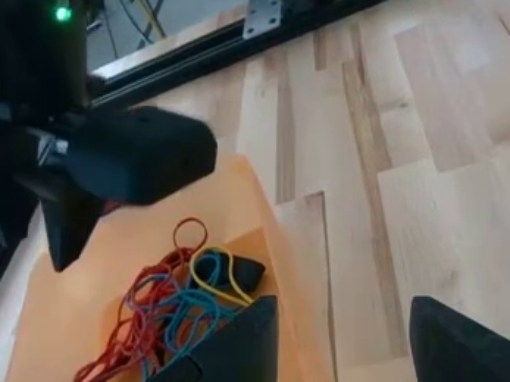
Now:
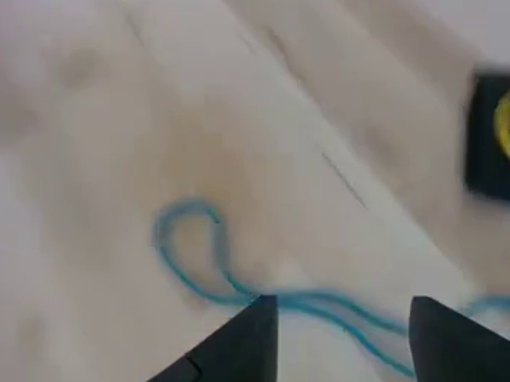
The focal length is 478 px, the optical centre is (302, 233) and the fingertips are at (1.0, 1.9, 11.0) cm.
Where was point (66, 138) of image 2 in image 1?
[493, 173]
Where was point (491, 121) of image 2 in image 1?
out of view
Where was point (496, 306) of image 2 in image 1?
out of view
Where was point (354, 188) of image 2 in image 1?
out of view
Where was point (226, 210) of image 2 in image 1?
out of view
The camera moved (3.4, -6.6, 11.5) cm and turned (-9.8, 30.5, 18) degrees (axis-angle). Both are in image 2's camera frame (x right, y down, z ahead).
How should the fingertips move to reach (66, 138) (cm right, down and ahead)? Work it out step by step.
Same point in image 1: (493, 173)
Lens distortion: small
Corrected for the turn = (493, 173) rotated by (9.8, -30.5, -18) degrees = (194, 76)
Parallax in x = 194 - 66 = 128 px
Pixels from centre = 194 - 302 = -108 px
Depth = (focal length * move right - pixels from centre * move ahead) / parallax = (478 * 3.4 - (-108) * 11.5) / 128 = (1625.2 - (-1242)) / 128 = 2867.2 / 128 = 22.4 cm
Right of the camera = (x - centre x) * depth / focal length = (66 - 302) * 22.4 / 478 = -11.1 cm
Down from the camera = (y - centre y) * depth / focal length = (138 - 233) * 22.4 / 478 = -4.5 cm
From the fingertips = (right, down, depth) - fingertips = (-11.1, -4.5, 22.4) - (1.0, 1.9, 11.0) = (-12.1, -6.4, 11.4) cm
Between the fingers? no
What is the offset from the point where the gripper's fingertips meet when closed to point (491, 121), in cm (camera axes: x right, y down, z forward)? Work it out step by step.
Same point in image 1: out of view, so can't triangulate
Depth: about 17.8 cm
Right of the camera = (x - centre x) * depth / focal length = (491 - 302) * 17.8 / 478 = 7.0 cm
Down from the camera = (y - centre y) * depth / focal length = (121 - 233) * 17.8 / 478 = -4.2 cm
From the fingertips = (right, down, depth) - fingertips = (7.0, -4.2, 17.8) - (1.0, 1.9, 11.0) = (6.0, -6.1, 6.8) cm
Between the fingers? no
